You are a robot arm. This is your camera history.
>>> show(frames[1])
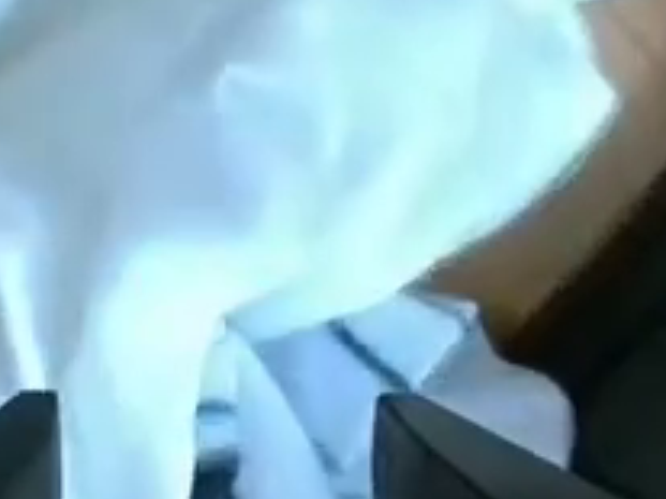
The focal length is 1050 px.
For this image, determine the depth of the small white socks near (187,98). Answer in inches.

5.9 inches

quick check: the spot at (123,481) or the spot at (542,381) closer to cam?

the spot at (123,481)

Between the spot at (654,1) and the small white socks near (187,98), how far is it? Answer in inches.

4.4 inches

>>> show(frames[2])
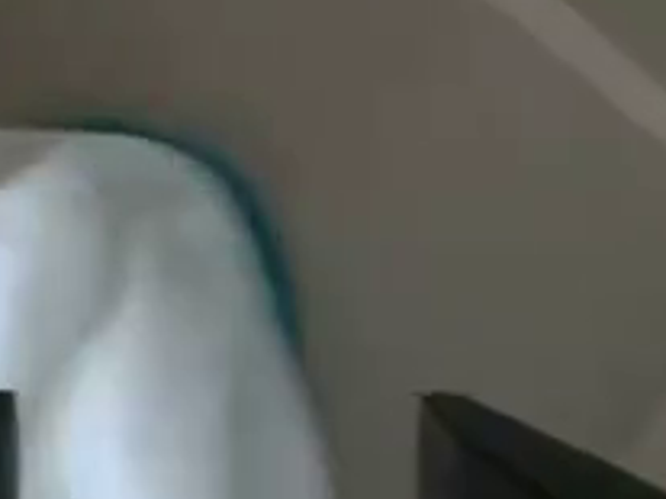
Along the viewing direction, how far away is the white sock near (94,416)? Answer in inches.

10.8 inches

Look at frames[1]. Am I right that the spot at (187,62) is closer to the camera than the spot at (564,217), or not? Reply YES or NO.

YES

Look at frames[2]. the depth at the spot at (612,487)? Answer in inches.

3.4 inches

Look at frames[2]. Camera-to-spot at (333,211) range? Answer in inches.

13.4 inches

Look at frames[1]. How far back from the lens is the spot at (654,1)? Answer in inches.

8.6 inches

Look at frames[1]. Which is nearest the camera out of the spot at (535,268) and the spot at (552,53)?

the spot at (552,53)

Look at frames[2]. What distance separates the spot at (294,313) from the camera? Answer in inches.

13.2 inches

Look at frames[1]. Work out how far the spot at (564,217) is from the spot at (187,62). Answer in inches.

4.2 inches

